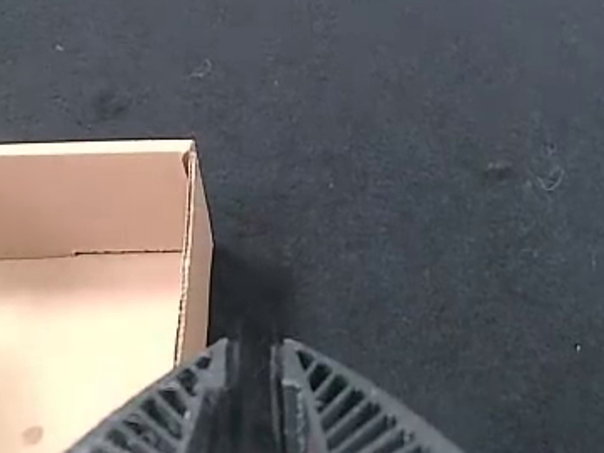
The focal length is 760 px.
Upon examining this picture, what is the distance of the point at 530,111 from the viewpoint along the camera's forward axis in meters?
0.316

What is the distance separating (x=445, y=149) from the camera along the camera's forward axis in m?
0.307

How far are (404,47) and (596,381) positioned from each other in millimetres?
172

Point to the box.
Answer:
[190,229]

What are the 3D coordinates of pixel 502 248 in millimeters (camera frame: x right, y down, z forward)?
(72, 8, 276)

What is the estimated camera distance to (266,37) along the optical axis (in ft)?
1.172

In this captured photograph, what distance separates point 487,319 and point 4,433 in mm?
168

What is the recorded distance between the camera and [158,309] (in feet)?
0.927

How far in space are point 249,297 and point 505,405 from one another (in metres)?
0.095

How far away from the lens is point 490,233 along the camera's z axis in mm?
281

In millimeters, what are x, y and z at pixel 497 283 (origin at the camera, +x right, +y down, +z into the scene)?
(68, 20, 268)

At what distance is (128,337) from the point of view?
277 millimetres

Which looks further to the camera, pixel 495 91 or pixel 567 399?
pixel 495 91

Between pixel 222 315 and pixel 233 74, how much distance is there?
0.123m

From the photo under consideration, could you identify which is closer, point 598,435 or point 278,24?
point 598,435

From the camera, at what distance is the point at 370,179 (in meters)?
0.301

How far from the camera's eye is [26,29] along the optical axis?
0.376 metres
